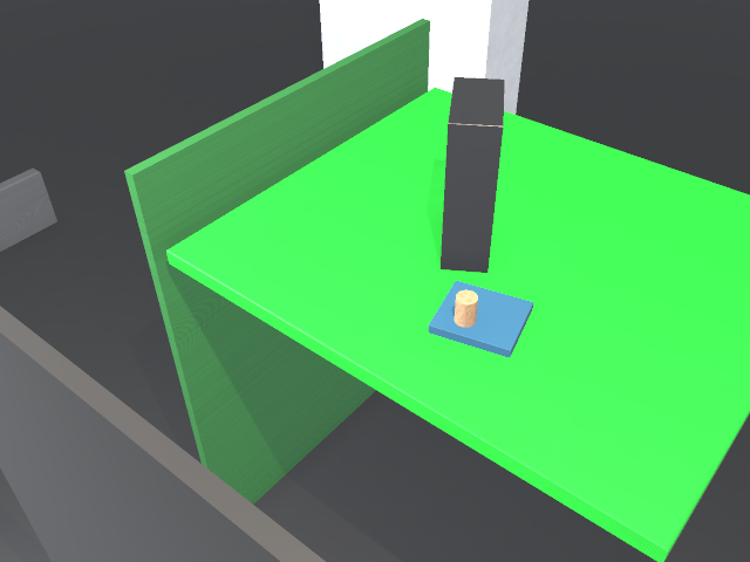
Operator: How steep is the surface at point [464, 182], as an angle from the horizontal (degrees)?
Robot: About 90 degrees.
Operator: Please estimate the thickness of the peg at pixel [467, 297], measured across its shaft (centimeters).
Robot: About 3.0 centimeters.
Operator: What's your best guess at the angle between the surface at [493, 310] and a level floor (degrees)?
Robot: About 0 degrees.
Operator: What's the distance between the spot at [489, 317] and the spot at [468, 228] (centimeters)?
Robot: About 13.9 centimeters.
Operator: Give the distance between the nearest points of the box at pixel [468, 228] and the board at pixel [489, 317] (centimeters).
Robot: About 3.9 centimeters.
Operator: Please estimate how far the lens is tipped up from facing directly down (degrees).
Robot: About 50 degrees.
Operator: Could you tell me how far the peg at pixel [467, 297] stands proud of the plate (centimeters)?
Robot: About 4.2 centimeters.
